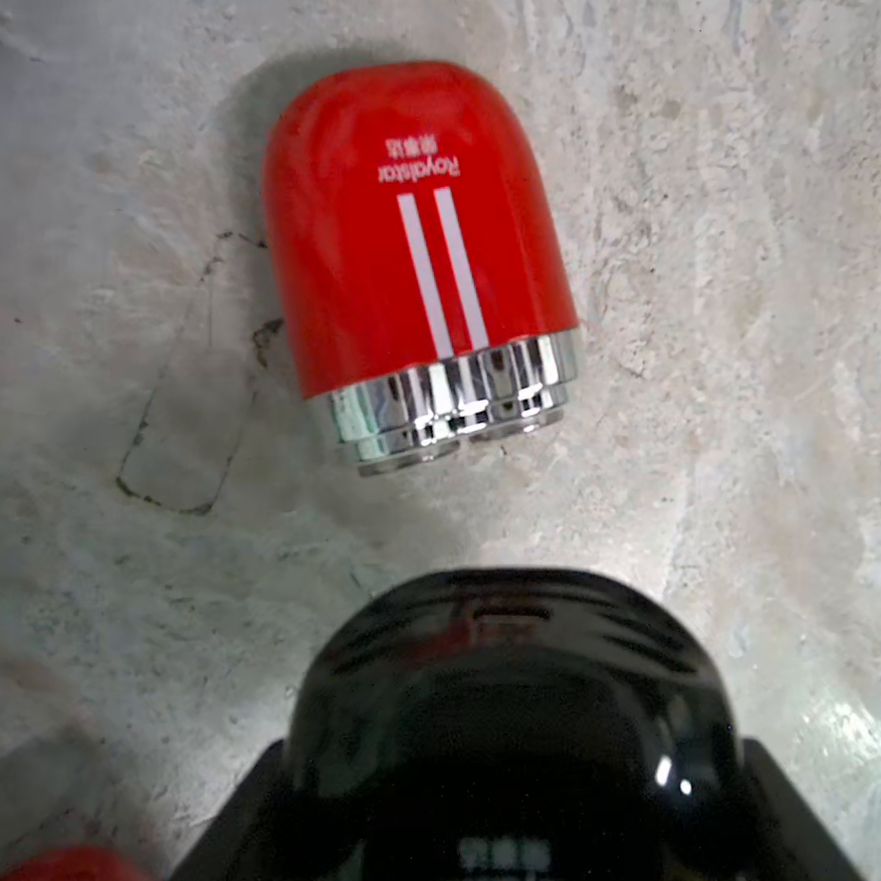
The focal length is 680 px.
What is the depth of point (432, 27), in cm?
15.9
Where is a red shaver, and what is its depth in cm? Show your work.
Pixel: (410, 226)
Edges: (365, 67), (460, 438)
Size in pixels = √((460 - 365)² + (438 - 67)²) = 383 px
Actual size ≈ 6.7 cm
Distance from the camera = focal length · actual size / size in pixels = 680 · 6.7 / 383 = 11.9 cm
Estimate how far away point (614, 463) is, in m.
0.168
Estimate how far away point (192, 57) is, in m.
0.143
